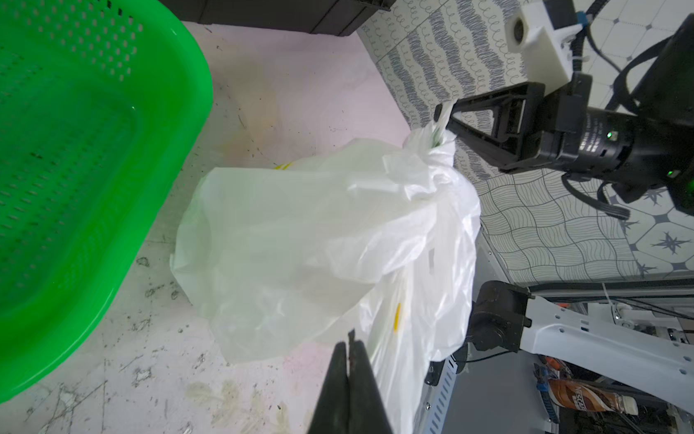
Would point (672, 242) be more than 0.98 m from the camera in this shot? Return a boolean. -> false
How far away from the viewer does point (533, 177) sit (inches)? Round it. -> approx. 24 in
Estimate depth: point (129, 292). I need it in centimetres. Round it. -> approx. 25 cm
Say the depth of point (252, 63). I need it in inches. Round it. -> approx. 15 in
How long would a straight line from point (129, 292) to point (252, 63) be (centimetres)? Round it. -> approx. 29 cm
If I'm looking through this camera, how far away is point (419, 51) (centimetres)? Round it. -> approx. 58 cm
